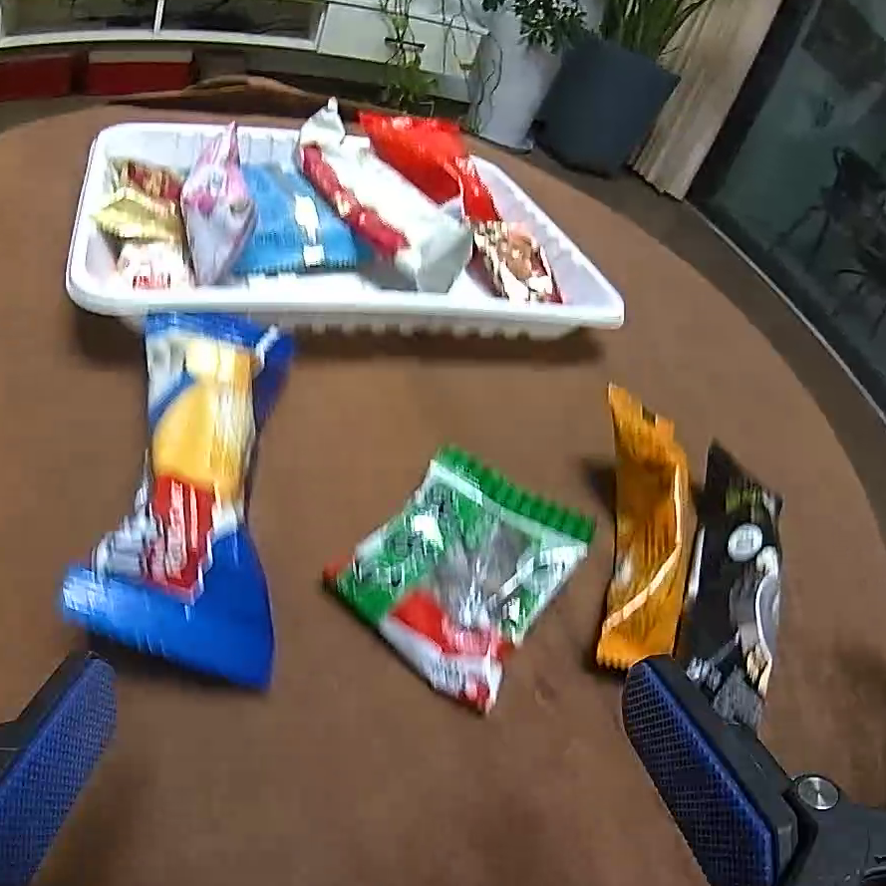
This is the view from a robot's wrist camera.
How wide do my fingers need to spread to hold the green packet at (462, 571)? Give it in centimeters. Round it.

7

Work out how far the orange packet at (656, 517) is from the white tray at (313, 302). Give it in centimeters. Round it.

18

Who's farther from the camera here, the white tray at (313, 302) or the black packet at (734, 585)?

white tray

